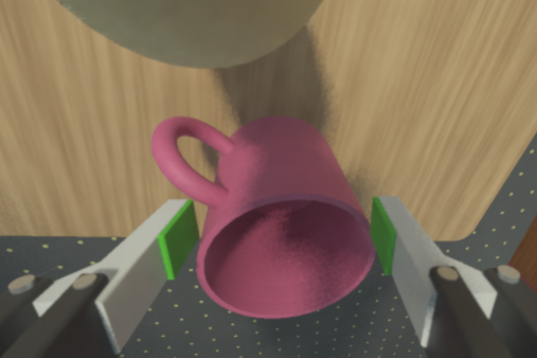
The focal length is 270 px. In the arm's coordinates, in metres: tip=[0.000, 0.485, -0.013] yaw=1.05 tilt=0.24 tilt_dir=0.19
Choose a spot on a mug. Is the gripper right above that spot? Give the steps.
Mug: pixel (275, 237)
Where the gripper would land: (273, 139)
Gap right in the picture ≈ -0.004 m
Gap up in the picture ≈ -0.063 m
Picture right, in the arm's axes = (cos(yaw), sin(yaw)) = (cos(1.05), sin(1.05)) = (0.498, 0.867)
Picture up, in the arm's axes = (-sin(yaw), cos(yaw)) = (-0.867, 0.498)
Move = gap right · picture right + gap up · picture up = -0.004 · (0.498, 0.867) + (-0.063) · (-0.867, 0.498) = (0.053, -0.035) m
Goal = tip + move = (0.000, 0.485) + (0.053, -0.035) = (0.053, 0.450) m
Distance to move = √(0.053² + (-0.035)²) = 0.064 m
Lined up (within 0.02 m)? 0.064 ≥ 0.02, so no
